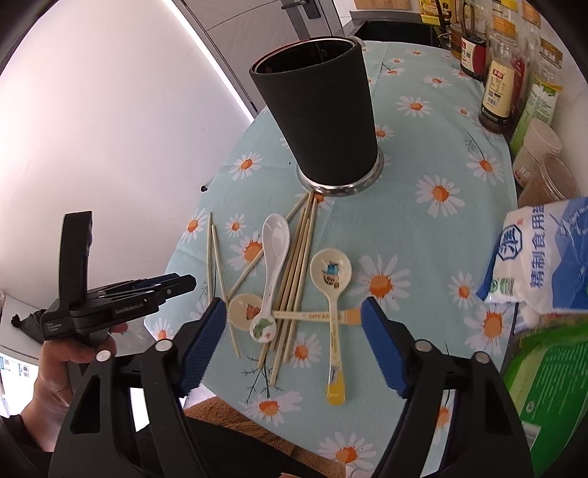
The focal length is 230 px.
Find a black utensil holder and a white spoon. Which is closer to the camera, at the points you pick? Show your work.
Black utensil holder: pixel (323, 118), depth ~ 17.4 cm
White spoon: pixel (274, 257), depth ~ 25.6 cm
Comparison: 17.4 < 25.6
Closer: black utensil holder
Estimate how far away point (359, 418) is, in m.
0.165
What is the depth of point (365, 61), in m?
0.387
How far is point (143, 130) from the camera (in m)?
1.027
